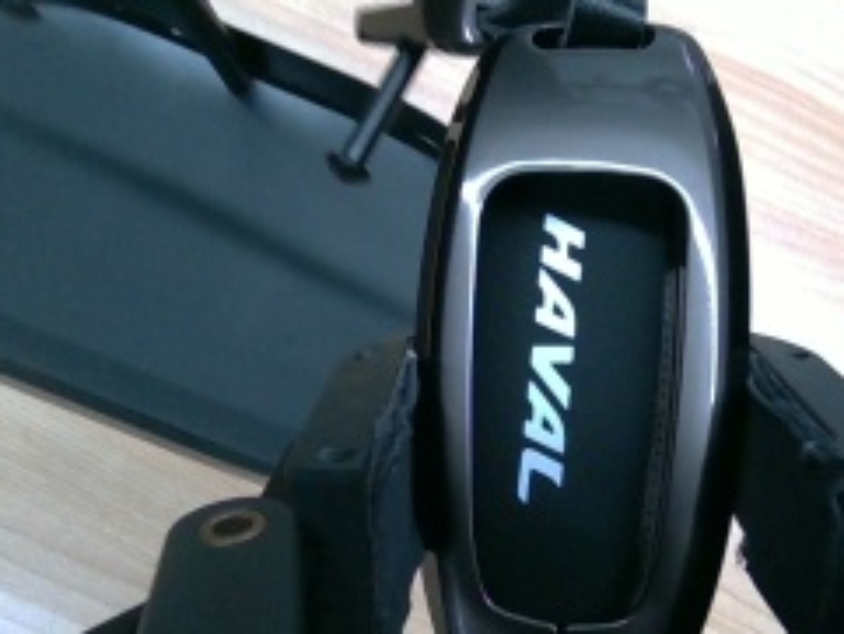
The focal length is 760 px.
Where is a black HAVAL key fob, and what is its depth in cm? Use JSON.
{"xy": [586, 288], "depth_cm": 9.1}
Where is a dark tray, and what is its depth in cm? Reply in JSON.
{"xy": [78, 218], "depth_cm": 30.5}
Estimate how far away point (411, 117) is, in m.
0.32
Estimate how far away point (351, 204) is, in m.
0.32
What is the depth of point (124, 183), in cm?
30.8
